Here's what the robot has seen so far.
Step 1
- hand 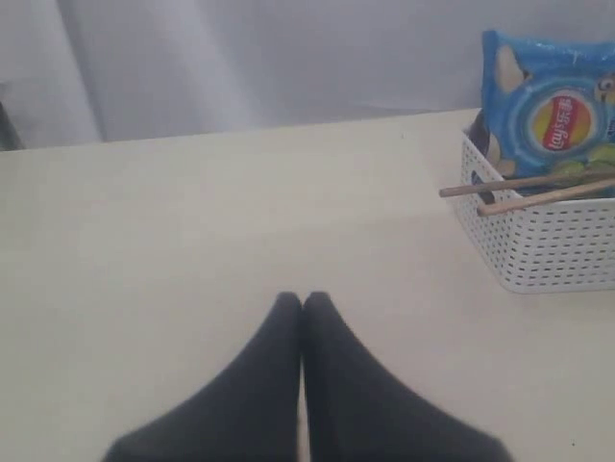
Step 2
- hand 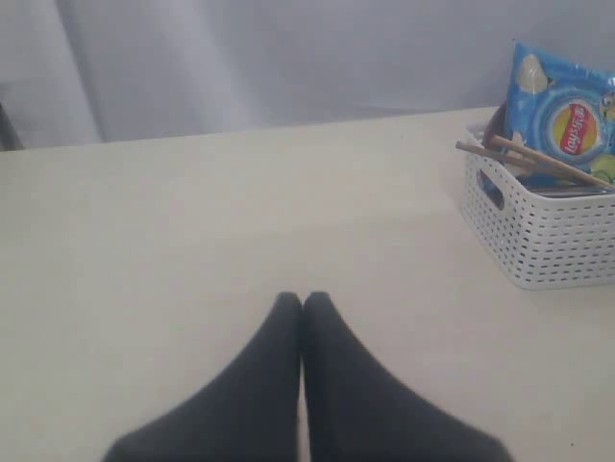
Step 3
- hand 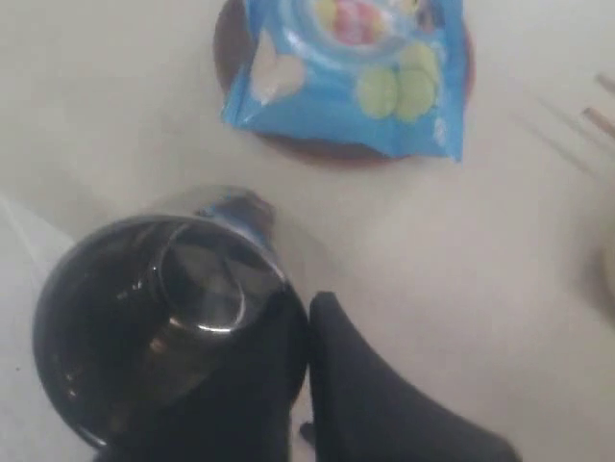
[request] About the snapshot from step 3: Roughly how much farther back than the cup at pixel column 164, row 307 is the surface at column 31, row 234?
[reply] 92 millimetres.
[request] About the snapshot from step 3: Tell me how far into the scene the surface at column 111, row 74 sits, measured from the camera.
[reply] 300 millimetres.
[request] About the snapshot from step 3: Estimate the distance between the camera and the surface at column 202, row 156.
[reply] 286 millimetres.
